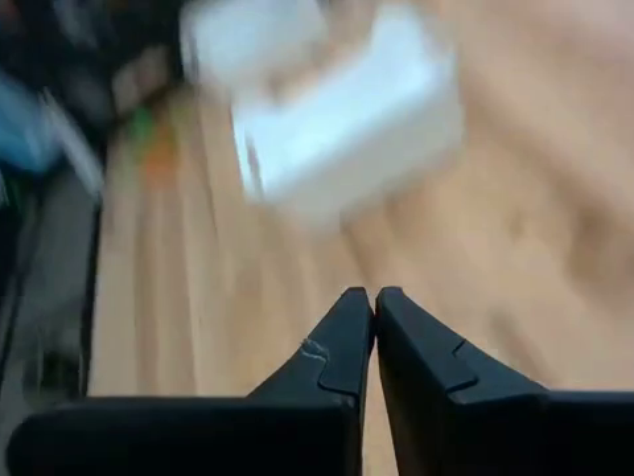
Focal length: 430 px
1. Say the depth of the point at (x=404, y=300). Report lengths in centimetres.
I'd say 9.5 centimetres.
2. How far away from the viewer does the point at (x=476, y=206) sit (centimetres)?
Roughly 29.9 centimetres from the viewpoint.
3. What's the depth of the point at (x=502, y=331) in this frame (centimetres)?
Approximately 25.7 centimetres.
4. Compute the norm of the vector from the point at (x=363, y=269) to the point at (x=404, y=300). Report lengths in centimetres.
22.9 centimetres or so.
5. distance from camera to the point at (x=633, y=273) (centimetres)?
Roughly 23.5 centimetres from the viewpoint.
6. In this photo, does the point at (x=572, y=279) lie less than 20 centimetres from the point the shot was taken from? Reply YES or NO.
NO
